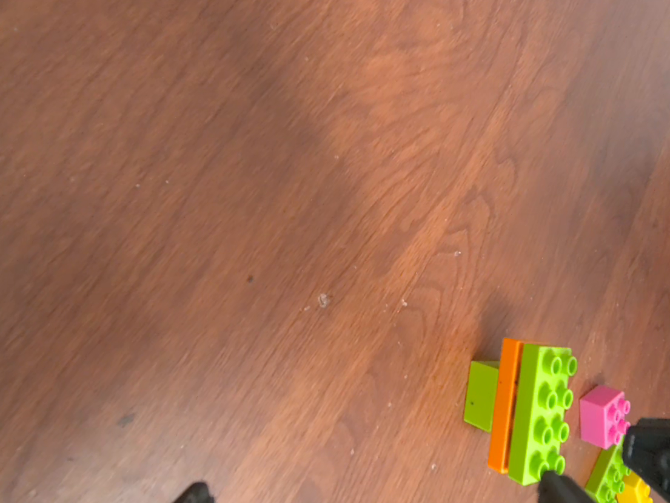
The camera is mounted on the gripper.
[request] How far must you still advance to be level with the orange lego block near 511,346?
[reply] Still 11 cm.
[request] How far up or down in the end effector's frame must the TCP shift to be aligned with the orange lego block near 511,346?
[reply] It's 5 cm down.
